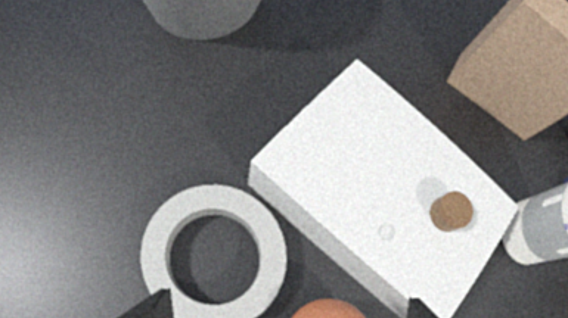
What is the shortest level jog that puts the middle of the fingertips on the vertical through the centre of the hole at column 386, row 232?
4.2 inches
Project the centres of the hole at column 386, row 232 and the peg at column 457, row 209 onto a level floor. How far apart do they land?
2.1 inches
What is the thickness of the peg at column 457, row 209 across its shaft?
1.1 inches
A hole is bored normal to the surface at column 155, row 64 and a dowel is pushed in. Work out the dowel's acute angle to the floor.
90°
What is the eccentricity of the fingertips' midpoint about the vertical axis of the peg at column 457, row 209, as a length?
6.2 inches
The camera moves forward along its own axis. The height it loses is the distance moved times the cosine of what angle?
21°
